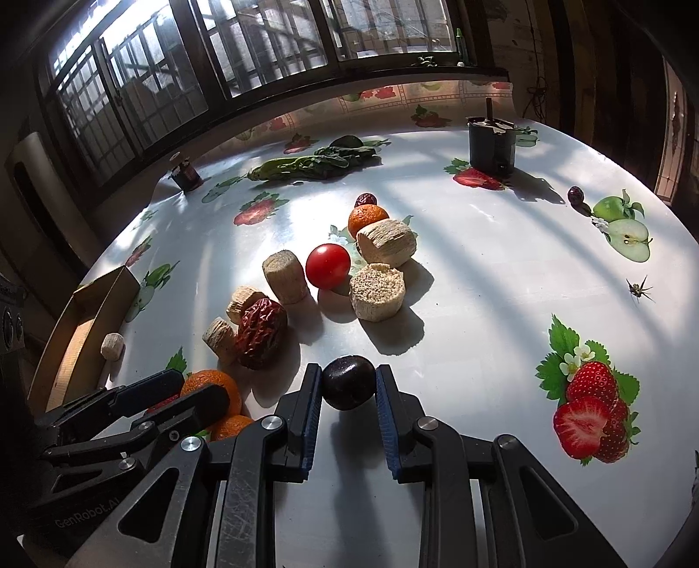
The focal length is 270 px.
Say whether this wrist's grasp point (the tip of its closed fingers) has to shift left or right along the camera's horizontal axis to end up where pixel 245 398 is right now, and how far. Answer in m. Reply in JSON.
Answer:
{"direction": "left", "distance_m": 0.061}

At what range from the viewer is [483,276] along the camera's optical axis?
163 millimetres

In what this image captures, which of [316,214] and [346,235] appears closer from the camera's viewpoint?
[346,235]

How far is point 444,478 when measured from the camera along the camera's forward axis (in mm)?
55

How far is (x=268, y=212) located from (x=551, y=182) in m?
0.340

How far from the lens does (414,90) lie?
398 mm

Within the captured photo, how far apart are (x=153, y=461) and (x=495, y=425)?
148 millimetres

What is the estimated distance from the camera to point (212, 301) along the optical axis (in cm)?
21.2

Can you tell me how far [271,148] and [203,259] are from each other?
375 millimetres

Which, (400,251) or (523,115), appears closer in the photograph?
(400,251)

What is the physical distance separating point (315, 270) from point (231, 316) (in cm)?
6.4

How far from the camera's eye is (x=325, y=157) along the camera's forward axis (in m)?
0.312

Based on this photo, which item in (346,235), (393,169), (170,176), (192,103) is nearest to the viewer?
(346,235)

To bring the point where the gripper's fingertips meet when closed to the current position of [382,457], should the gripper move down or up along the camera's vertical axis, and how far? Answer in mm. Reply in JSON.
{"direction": "down", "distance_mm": 37}

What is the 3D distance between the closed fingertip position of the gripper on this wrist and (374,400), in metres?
0.020

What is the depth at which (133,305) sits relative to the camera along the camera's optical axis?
10.03 inches

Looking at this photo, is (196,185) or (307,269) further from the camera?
(196,185)

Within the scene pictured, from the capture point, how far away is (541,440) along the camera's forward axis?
90 mm

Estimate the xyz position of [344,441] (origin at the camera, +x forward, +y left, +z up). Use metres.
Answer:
(0.119, 0.000, -0.069)

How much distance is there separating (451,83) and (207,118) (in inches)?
50.59

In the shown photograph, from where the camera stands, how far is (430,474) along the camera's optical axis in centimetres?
6.4

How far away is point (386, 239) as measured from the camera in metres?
0.166

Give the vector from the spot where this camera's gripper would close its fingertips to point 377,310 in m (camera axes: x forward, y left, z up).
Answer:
(0.021, -0.017, 0.031)

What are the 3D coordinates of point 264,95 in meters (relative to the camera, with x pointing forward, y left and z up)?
(0.983, 0.398, 1.008)

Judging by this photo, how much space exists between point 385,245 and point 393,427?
116 mm

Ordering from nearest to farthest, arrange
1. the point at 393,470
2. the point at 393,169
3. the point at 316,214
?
the point at 393,470 → the point at 316,214 → the point at 393,169

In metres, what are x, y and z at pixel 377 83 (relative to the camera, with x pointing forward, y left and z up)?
(0.840, -0.135, 0.914)
